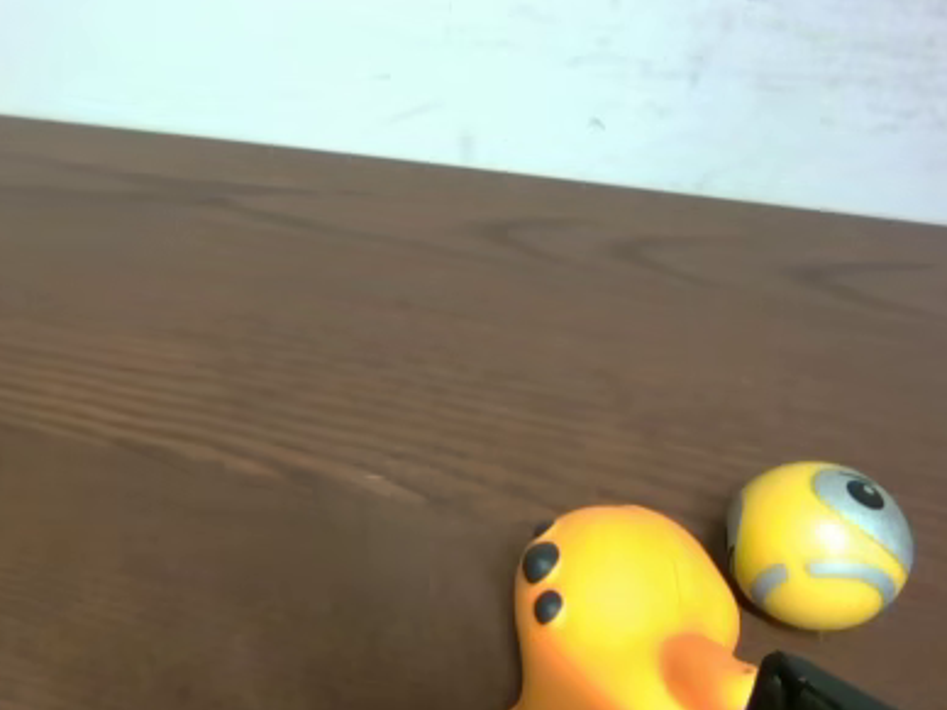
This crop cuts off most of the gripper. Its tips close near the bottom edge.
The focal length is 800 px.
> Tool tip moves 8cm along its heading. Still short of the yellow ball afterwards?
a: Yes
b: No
a
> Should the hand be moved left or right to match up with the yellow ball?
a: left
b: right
b
